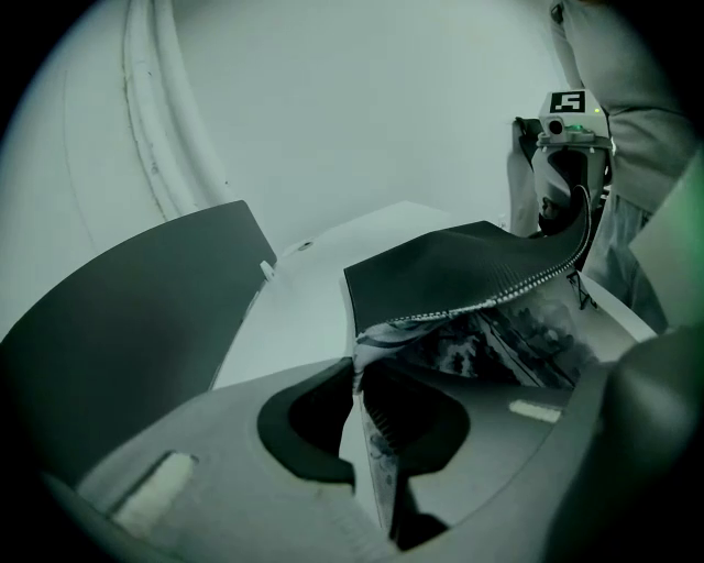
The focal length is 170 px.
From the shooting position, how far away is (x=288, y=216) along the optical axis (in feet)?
2.436

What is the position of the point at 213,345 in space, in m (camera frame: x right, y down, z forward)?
(-0.239, 0.115, 0.224)

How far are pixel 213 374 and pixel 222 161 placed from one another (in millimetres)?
867

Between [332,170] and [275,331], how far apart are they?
2.359 ft

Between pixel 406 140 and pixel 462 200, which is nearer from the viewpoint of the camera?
pixel 406 140

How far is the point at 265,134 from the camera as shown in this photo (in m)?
0.543

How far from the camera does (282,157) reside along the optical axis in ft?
2.002

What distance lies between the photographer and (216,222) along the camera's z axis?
31.2 centimetres

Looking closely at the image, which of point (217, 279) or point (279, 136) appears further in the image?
point (279, 136)

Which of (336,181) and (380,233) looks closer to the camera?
(380,233)

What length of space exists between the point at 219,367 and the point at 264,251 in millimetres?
382

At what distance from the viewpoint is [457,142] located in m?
0.661

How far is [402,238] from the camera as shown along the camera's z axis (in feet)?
1.245

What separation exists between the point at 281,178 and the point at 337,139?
0.310 meters

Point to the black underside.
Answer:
(462,275)

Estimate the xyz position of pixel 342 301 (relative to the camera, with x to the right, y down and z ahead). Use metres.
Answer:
(-0.017, 0.036, 0.260)

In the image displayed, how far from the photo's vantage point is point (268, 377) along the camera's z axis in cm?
18.2

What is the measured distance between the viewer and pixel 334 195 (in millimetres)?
732
